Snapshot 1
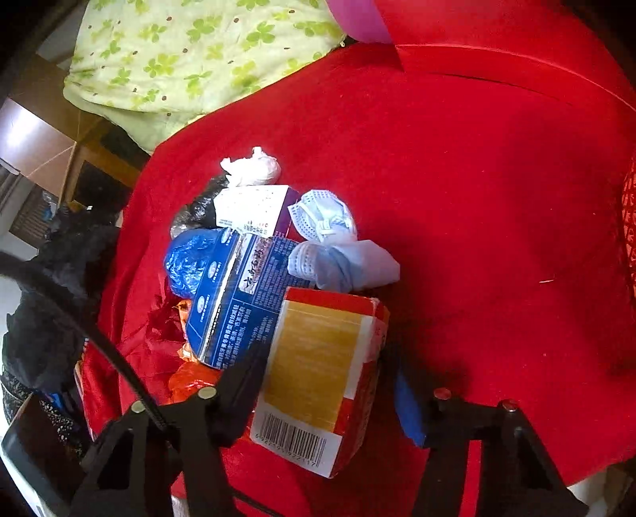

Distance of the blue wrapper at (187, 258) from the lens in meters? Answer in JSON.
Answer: {"answer_m": 0.175}
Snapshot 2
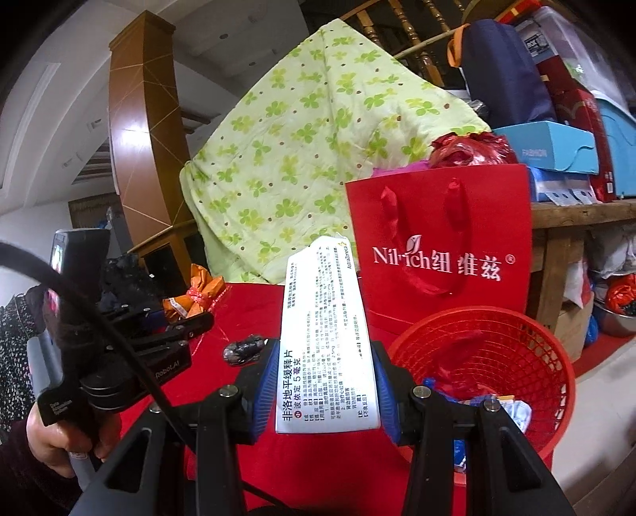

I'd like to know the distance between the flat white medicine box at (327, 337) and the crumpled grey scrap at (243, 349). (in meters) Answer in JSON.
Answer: {"answer_m": 0.517}
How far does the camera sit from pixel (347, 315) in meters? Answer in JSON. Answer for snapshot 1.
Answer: {"answer_m": 0.093}
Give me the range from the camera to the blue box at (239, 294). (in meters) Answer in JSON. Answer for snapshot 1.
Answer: {"answer_m": 0.136}
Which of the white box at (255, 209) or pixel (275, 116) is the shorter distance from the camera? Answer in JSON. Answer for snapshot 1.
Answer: {"answer": "white box at (255, 209)"}
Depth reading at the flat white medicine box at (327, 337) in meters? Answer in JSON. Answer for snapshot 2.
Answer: {"answer_m": 0.112}
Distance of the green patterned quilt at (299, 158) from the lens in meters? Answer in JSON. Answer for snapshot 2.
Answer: {"answer_m": 1.064}
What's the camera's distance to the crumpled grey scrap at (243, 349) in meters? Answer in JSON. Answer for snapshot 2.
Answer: {"answer_m": 0.568}
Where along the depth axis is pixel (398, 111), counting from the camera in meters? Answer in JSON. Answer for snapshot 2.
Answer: {"answer_m": 0.586}
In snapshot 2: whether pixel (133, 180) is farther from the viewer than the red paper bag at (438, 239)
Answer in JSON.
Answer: {"answer": true}
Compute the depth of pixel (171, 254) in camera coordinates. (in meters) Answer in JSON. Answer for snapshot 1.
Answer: {"answer_m": 0.189}
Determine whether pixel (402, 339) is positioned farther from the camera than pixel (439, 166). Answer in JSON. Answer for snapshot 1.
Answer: {"answer": false}
